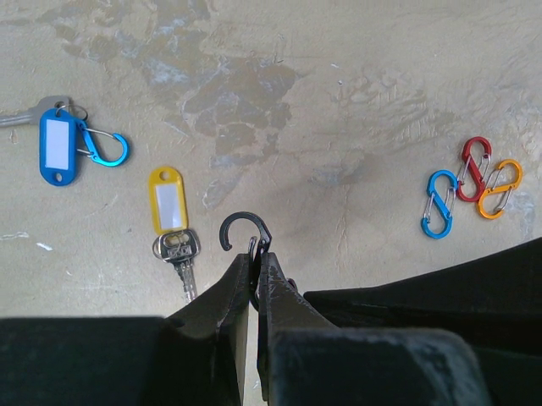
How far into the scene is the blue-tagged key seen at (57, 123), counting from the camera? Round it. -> Approximately 20 cm.
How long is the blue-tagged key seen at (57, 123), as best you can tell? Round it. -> About 5 cm.
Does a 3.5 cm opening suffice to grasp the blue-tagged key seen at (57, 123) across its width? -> Yes.
